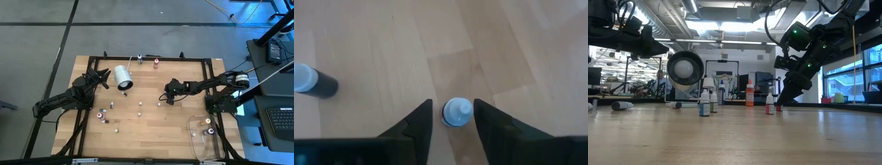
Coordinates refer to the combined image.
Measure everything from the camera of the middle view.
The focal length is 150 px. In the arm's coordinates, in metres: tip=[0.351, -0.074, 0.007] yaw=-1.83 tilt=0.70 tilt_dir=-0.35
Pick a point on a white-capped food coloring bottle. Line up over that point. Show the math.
White-capped food coloring bottle: pixel (456, 112)
Spot straight below the gripper: (454, 107)
Error right in the image ≈ -0.002 m
Error up in the image ≈ -0.007 m
Image right, in the arm's axes = (cos(yaw), sin(yaw)) = (cos(-1.83), sin(-1.83)) = (-0.256, -0.967)
Image up, in the arm's axes = (-sin(yaw), cos(yaw)) = (0.967, -0.256)
Move = error right × image right + error up × image up = -0.002 × (-0.256, -0.967) + (-0.007) × (0.967, -0.256) = (-0.006, 0.004) m
Target = tip + move = (0.351, -0.074) + (-0.006, 0.004) = (0.345, -0.070) m
Length of the move = √((-0.006)² + 0.004²) = 0.007 m
Already lined up (within 0.02 m)? 0.007 < 0.02, so yes
